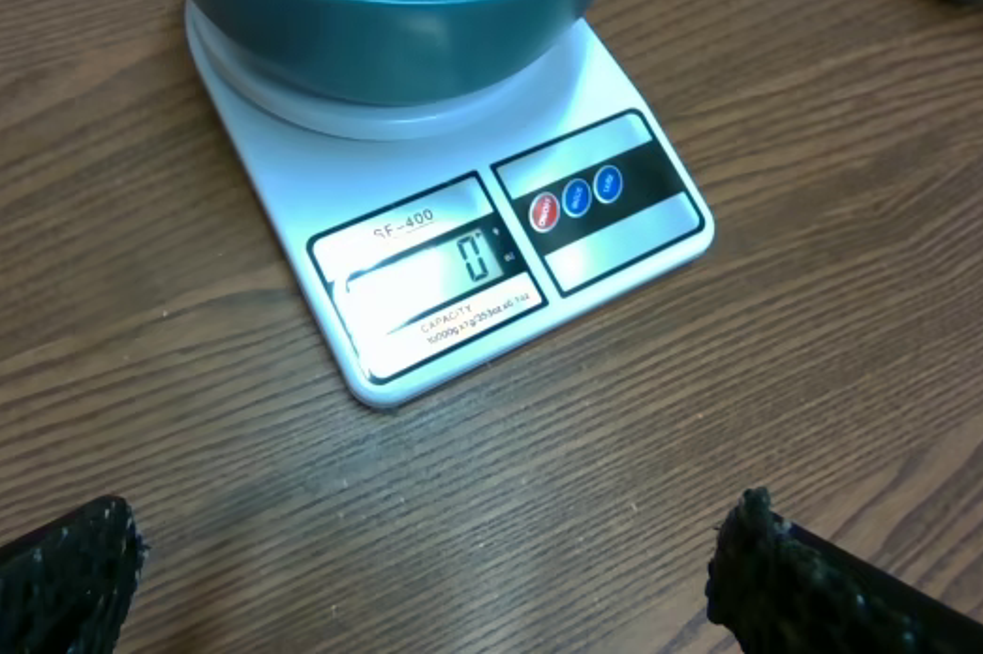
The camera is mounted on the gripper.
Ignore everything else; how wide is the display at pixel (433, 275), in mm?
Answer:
About 19 mm.
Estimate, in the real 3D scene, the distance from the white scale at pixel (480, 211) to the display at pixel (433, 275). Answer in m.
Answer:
Somewhere around 0.030 m.
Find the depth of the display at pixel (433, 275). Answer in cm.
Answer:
It's about 20.9 cm away.
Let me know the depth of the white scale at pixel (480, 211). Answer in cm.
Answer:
Roughly 21.7 cm from the viewpoint.
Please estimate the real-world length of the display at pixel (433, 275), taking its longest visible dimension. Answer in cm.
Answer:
My estimate is 5.2 cm.
